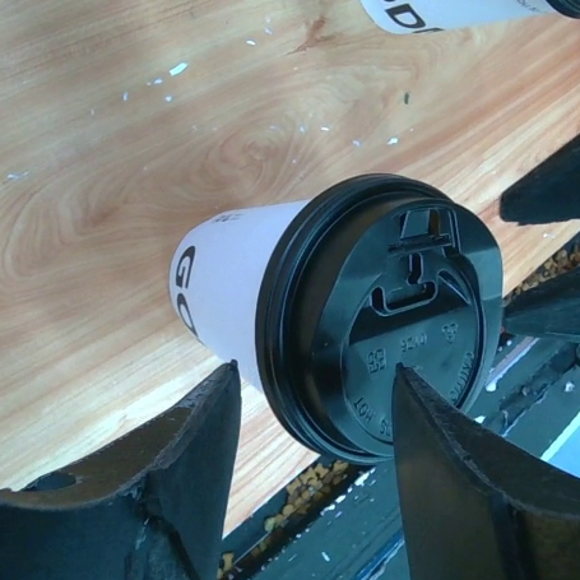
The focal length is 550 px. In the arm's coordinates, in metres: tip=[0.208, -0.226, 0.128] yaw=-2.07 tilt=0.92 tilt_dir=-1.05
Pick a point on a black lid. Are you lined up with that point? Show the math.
Black lid: at (380, 298)
Where the gripper would land if it went straight down: (315, 375)
Error right in the picture ≈ 0.016 m
Error up in the picture ≈ 0.021 m
Picture right, in the arm's axes = (cos(yaw), sin(yaw)) = (cos(-2.07), sin(-2.07)) = (-0.479, -0.878)
Picture up, in the arm's axes = (-sin(yaw), cos(yaw)) = (0.878, -0.479)
Move = error right * picture right + error up * picture up = 0.016 * (-0.479, -0.878) + 0.021 * (0.878, -0.479) = (0.011, -0.024) m
New position = tip + move = (0.208, -0.226) + (0.011, -0.024) = (0.219, -0.250) m
Distance to move = sqrt(0.011^2 + (-0.024)^2) = 0.026 m
Lined up (within 0.02 m)? 0.026 >= 0.02, so no
